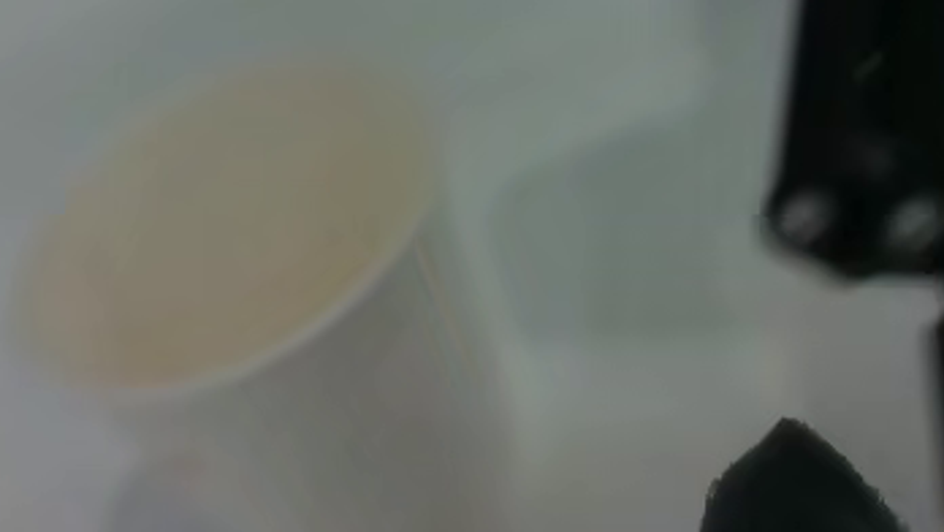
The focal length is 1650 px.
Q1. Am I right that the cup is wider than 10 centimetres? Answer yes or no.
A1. no

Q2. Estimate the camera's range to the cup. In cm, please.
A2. 28.7 centimetres

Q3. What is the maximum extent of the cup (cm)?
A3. 9.2 centimetres

